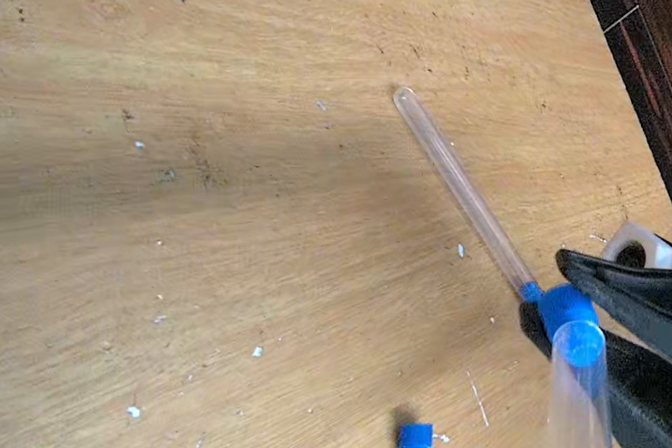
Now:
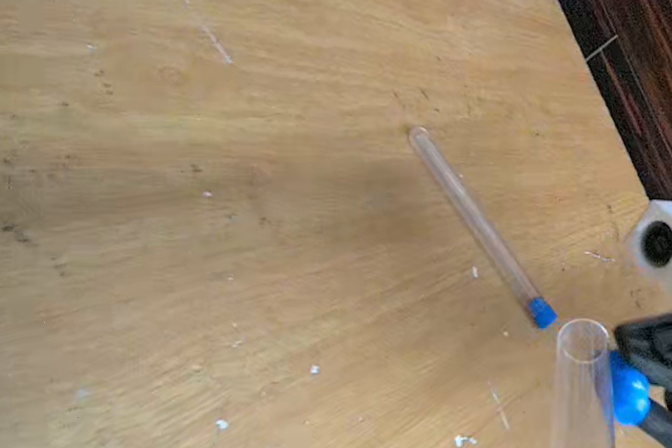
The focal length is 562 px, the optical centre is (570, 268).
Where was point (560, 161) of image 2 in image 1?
[567, 137]
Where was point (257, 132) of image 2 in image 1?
[208, 79]
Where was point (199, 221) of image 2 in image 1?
[125, 176]
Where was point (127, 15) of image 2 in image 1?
out of view
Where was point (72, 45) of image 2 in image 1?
out of view
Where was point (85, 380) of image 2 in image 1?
out of view
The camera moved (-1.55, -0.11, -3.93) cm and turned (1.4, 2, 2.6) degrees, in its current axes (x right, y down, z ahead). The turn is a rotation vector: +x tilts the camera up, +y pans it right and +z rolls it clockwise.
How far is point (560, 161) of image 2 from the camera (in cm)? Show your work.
In image 1: (567, 137)
Lens distortion: small, but non-square pixels can throw off triangulation
Estimated depth: about 54.8 cm
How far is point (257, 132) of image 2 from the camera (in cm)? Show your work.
In image 1: (208, 79)
Lens distortion: small, but non-square pixels can throw off triangulation
Estimated depth: about 29.3 cm
